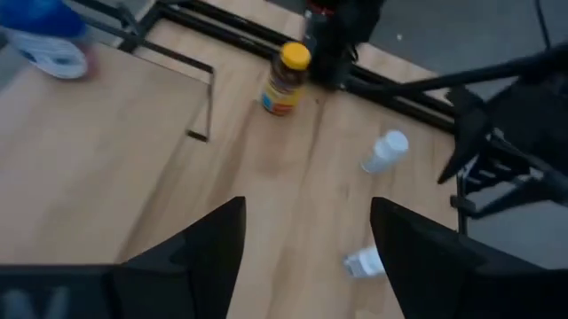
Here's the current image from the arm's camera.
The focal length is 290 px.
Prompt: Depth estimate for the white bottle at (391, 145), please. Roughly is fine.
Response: about 50 centimeters

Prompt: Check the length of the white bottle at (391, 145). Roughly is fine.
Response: about 10 centimeters

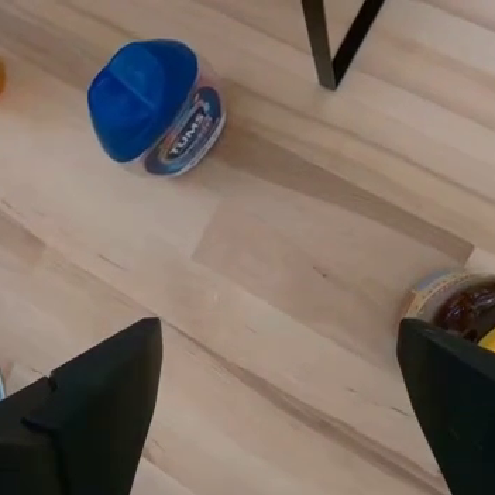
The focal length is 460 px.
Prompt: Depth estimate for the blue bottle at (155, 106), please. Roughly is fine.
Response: about 23 centimeters

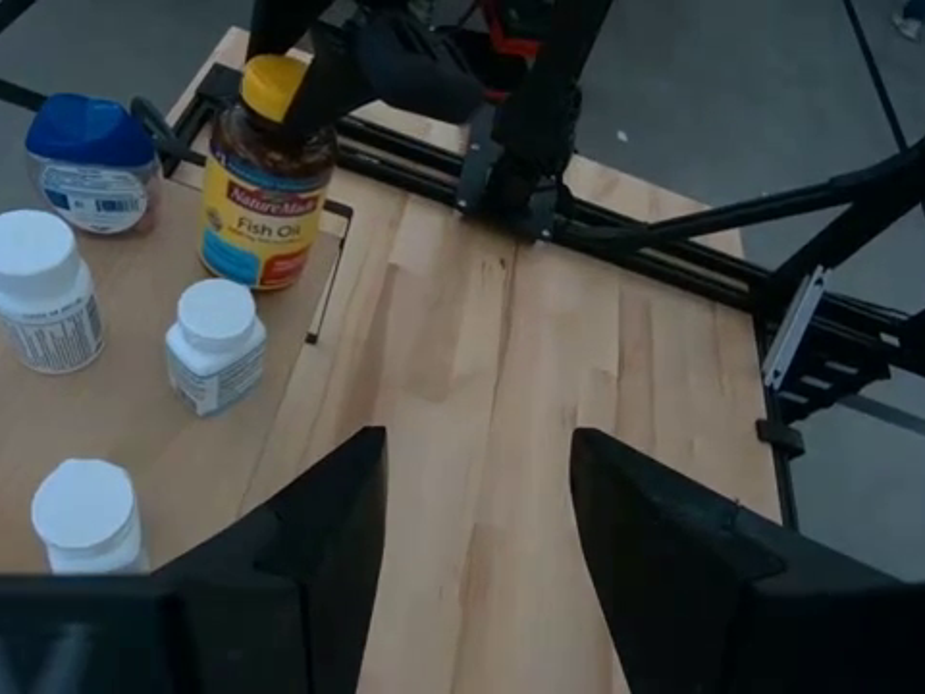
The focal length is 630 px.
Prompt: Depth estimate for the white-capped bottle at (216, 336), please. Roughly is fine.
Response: about 32 centimeters

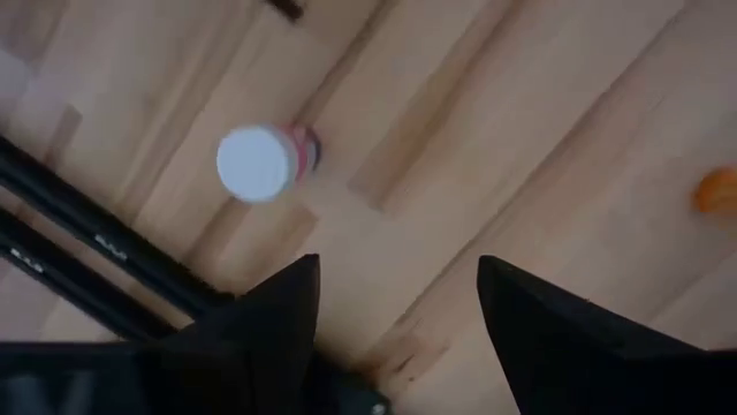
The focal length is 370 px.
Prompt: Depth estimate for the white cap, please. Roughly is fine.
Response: about 18 centimeters

